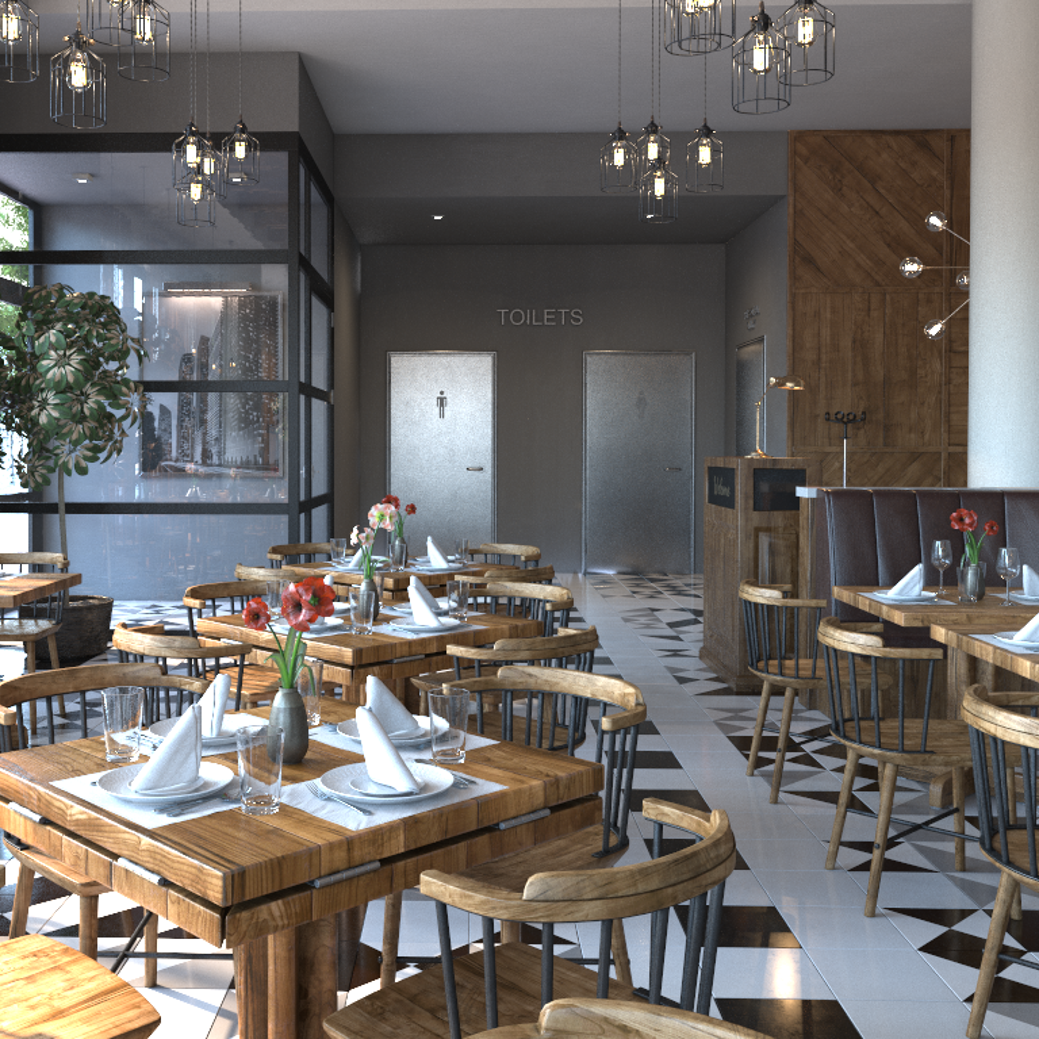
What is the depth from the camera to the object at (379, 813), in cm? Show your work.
Edge pixels: (312, 741), (502, 789)
Real span across the view ~ 34.0 cm
Apparent span = sqrt((502 - 312)**2 + (789 - 741)**2) = 196 px
Focal length ~ 1200 px
Distance from the camera = focal length * real span / apparent span = 1200 * 34.0 / 196 = 208.2 cm
